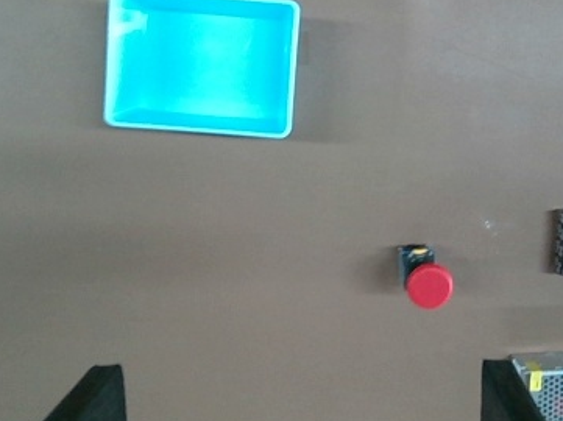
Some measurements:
The round red cap has a width of 40 mm.
Going straight from the round red cap @ x=428, y=283 to the blue bin @ x=203, y=63 covers 273 mm.
